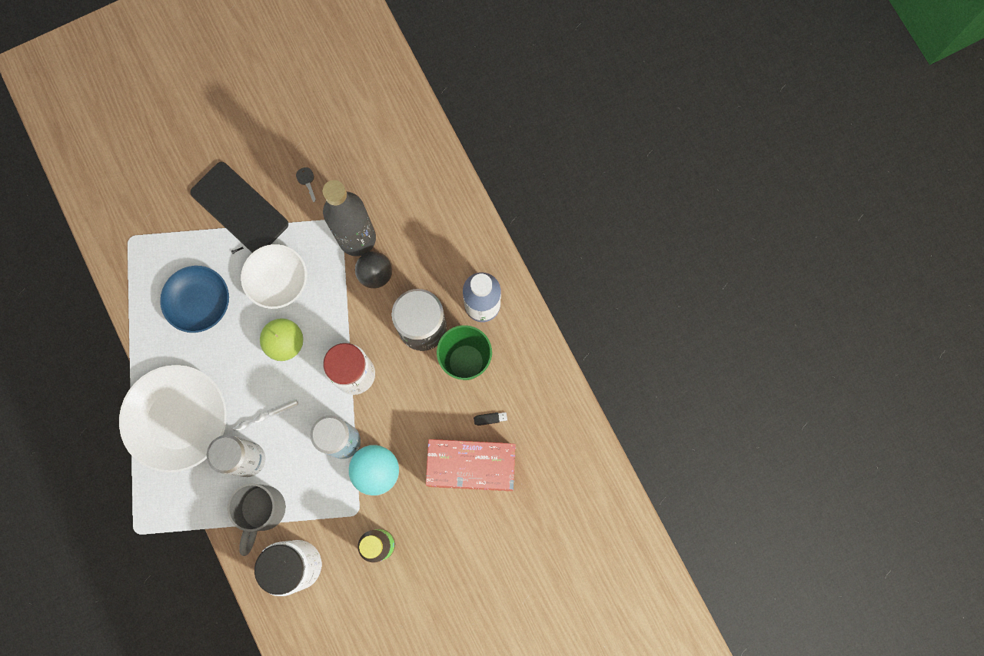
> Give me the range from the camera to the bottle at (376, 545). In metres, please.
1.37 meters
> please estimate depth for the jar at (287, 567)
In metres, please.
1.35 meters
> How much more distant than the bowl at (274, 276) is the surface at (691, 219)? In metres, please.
0.72 meters
